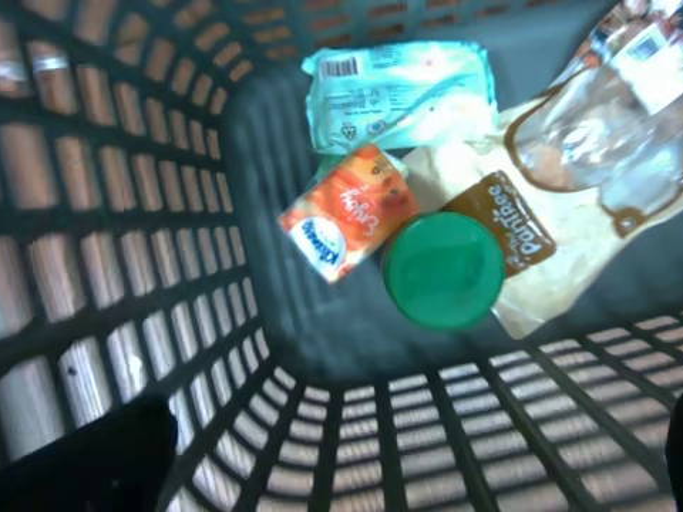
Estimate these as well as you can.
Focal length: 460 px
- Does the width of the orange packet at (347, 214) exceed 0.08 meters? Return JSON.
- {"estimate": false}
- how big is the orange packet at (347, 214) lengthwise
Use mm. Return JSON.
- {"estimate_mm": 78}
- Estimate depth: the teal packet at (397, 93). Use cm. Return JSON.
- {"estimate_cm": 29.9}
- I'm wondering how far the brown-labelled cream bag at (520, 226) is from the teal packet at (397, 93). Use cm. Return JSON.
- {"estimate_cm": 12.4}
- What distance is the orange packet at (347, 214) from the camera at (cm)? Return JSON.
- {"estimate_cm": 28.5}
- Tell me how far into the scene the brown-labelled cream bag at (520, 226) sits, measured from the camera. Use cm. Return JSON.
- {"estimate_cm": 32.6}
